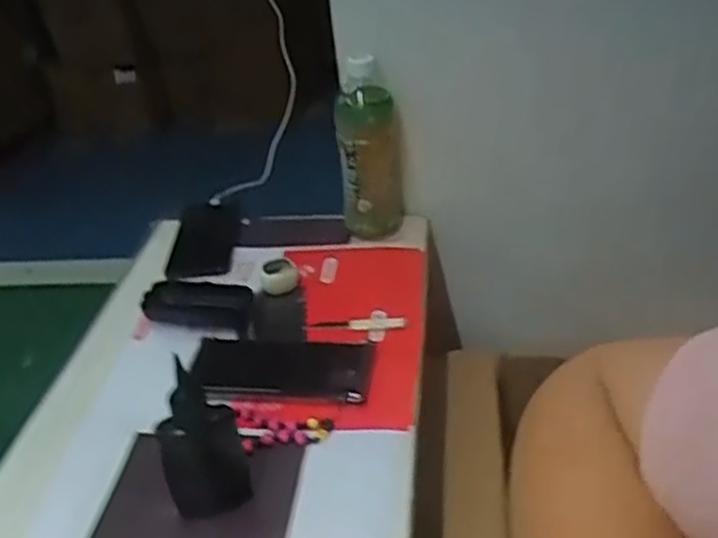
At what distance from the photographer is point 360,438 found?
603 millimetres

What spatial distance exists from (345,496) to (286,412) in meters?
0.10

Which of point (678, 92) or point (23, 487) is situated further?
point (23, 487)

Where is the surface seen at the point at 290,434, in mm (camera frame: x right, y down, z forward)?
(-56, 134, 602)

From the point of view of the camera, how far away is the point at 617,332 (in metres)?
0.84

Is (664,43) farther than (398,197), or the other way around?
(398,197)

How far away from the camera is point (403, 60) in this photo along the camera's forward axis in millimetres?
684

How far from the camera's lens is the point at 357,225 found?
2.804 feet

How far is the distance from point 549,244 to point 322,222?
0.29 m

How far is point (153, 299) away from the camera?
0.75m

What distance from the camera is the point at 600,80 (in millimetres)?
390

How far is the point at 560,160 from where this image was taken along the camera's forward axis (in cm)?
53.3

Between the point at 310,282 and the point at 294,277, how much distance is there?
2.6 centimetres

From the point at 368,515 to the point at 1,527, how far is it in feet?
1.11

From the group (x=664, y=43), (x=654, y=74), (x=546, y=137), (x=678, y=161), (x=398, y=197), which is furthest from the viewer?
(x=398, y=197)

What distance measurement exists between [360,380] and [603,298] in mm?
279

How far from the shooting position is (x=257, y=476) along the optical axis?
574 millimetres

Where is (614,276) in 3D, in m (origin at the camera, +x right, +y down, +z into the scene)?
(0.253, 0.008, 0.737)

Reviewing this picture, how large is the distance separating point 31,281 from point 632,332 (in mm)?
737

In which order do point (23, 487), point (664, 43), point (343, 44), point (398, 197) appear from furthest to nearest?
point (398, 197) → point (343, 44) → point (23, 487) → point (664, 43)

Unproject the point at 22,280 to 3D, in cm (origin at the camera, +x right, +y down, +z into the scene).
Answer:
(-43.8, 1.5, 96.7)

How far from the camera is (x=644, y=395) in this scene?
1.219 feet

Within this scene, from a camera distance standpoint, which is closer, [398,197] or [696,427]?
[696,427]
